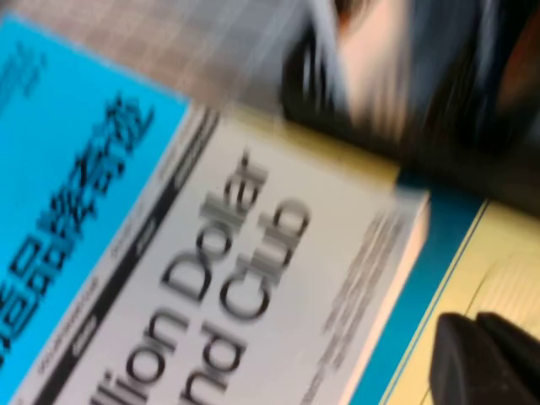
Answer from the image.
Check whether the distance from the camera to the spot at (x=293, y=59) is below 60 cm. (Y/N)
Y

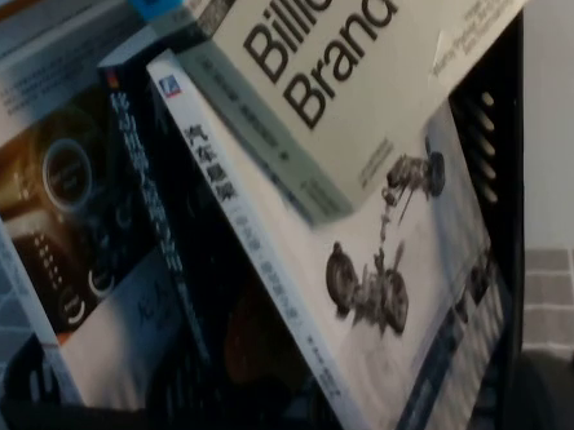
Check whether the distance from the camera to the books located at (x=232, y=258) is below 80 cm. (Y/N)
Y

